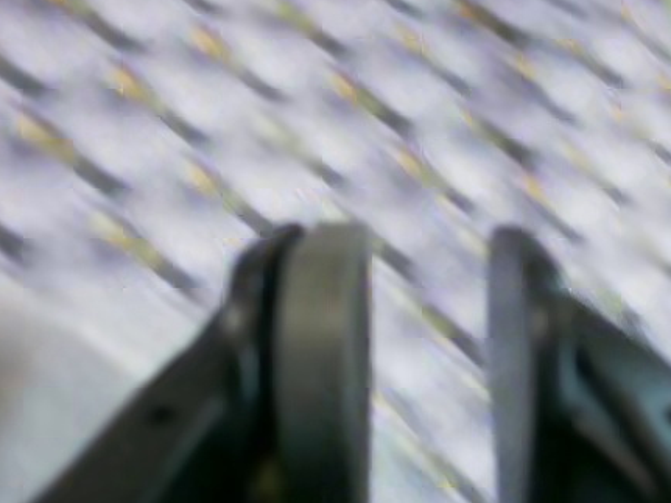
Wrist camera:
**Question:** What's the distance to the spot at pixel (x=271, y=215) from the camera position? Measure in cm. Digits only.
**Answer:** 22.9

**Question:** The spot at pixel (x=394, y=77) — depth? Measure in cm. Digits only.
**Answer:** 25.9

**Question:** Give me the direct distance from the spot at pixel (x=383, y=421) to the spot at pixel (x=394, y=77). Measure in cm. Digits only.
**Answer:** 10.4

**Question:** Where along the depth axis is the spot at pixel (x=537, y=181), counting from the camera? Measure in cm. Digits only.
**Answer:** 26.1

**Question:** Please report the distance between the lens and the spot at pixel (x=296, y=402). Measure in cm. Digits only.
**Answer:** 9.2

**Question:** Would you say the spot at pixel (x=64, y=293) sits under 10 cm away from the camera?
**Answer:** no

